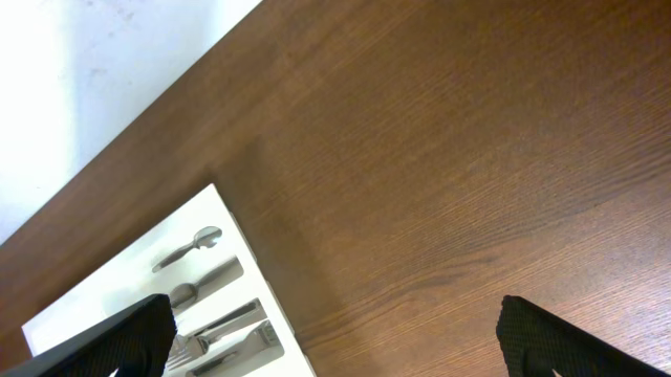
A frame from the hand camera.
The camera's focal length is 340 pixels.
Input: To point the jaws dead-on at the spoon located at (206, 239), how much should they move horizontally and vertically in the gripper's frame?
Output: Go 18 centimetres left and 19 centimetres down.
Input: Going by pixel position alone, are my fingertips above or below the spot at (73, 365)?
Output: In the picture, the fingertips are above the spot at (73, 365).
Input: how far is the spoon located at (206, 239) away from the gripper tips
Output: I'd put it at 41 centimetres.
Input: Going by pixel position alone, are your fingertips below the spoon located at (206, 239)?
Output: Yes.
